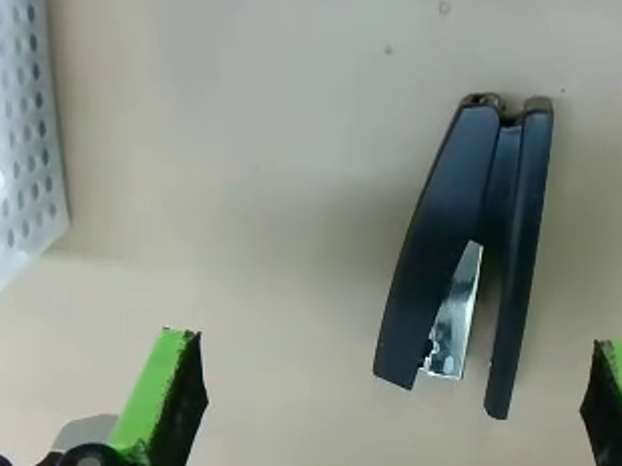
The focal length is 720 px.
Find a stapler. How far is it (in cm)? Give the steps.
Position in the image: (478, 215)
Edges: (406, 235), (534, 261)
Apparent size = √((534 − 406)² + (261 − 235)²) = 131 px
True size ≈ 4.6 cm
Depth = focal length × true size ÷ apparent size = 720 × 4.6 ÷ 131 = 25.3 cm
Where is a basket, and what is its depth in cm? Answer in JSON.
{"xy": [5, 105], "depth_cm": 25.6}
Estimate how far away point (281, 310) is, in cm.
29.7
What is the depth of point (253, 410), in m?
0.312
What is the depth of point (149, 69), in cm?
28.5
